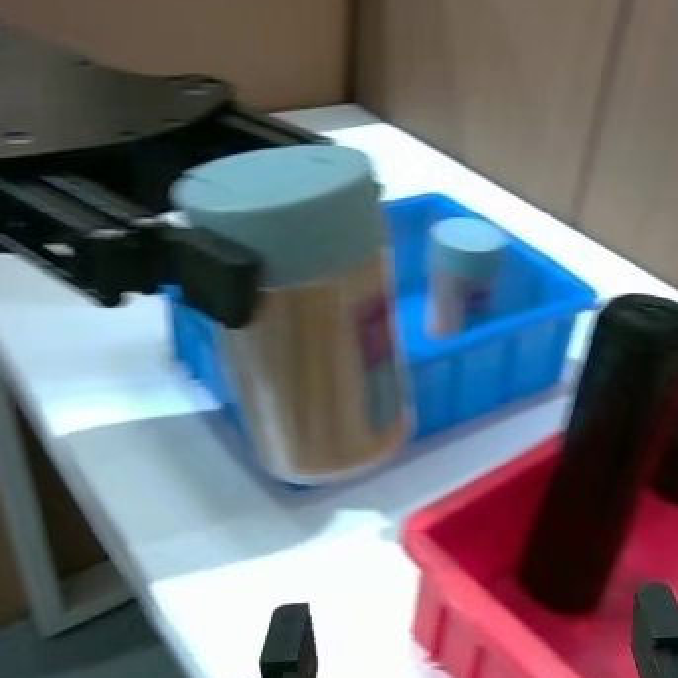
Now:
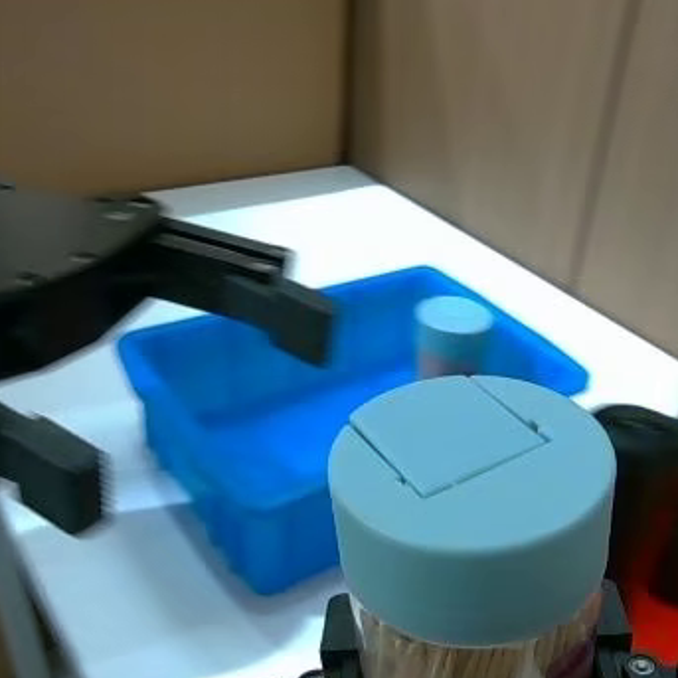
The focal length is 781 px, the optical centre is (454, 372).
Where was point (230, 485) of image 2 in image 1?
hidden
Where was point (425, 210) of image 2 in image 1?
[431, 148]
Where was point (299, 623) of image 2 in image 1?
[330, 515]
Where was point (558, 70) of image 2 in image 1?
[565, 4]
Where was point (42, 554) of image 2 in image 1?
[83, 453]
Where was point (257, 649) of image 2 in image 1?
[293, 536]
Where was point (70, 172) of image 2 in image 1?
hidden
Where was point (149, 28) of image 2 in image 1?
out of view
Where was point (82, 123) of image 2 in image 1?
[92, 55]
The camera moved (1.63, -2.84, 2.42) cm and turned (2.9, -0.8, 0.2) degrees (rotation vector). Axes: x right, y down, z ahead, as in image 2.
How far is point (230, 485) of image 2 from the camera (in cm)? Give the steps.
In image 1: hidden, so can't triangulate
Estimated depth ≈ 36.6 cm
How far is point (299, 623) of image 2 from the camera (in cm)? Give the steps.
In image 1: (330, 515)
Lens distortion: small
Corrected for the turn = (330, 515) rotated by (-2.9, 0.8, -0.2) degrees = (340, 556)
Parallax in y = 556 − 623 = -67 px
Pixels from centre = 556 − 372 = 184 px
Depth = (focal length × move down − pixels from centre × move ahead) / parallax = (781 × (-2.84) − 184 × 2.42) / (-67) = (-2218.04 − 445.28) / (-67) = -2663.32 / (-67) = 39.8 cm
